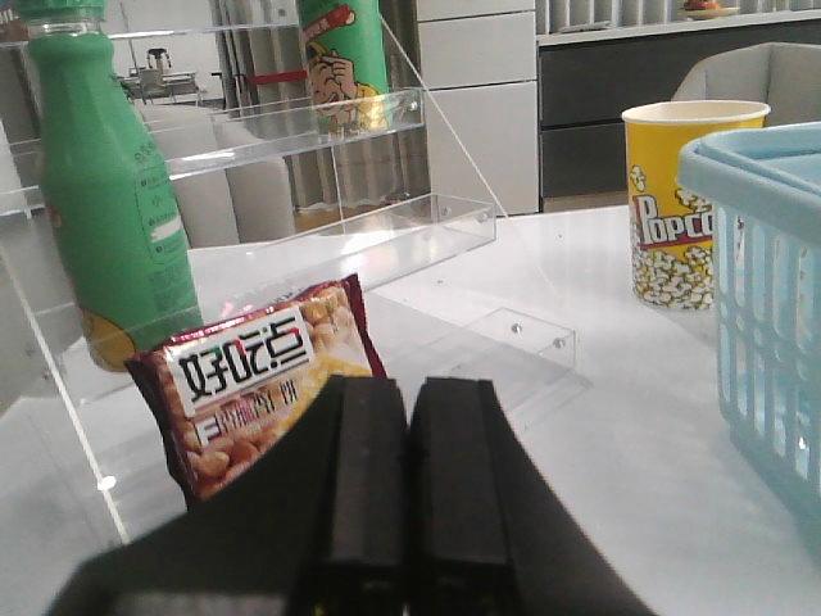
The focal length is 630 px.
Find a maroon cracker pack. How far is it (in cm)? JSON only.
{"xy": [226, 385], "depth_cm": 34.2}
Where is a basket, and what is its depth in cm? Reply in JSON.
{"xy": [760, 176], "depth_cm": 30.2}
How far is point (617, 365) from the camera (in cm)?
51.9
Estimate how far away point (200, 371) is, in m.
0.335
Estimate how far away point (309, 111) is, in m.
0.485
